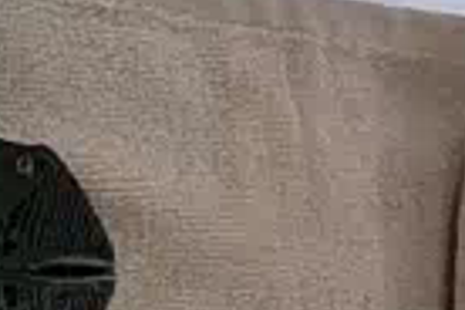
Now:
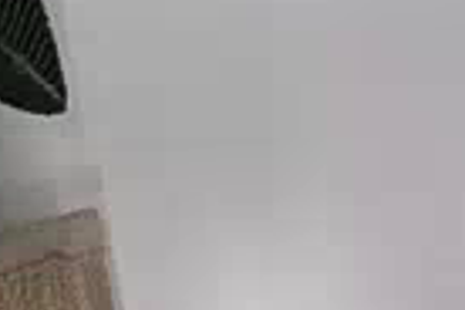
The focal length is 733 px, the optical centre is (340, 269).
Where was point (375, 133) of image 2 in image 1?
out of view
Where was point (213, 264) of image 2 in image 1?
out of view
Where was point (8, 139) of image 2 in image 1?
out of view
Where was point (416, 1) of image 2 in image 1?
out of view
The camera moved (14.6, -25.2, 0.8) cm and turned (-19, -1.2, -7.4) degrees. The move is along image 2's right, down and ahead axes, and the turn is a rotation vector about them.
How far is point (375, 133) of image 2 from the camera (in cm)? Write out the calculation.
Match in image 1: out of view, so can't triangulate
Depth by eye ≈ 30.9 cm
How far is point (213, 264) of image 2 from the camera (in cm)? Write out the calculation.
Match in image 1: out of view, so can't triangulate
Depth by eye ≈ 27.7 cm
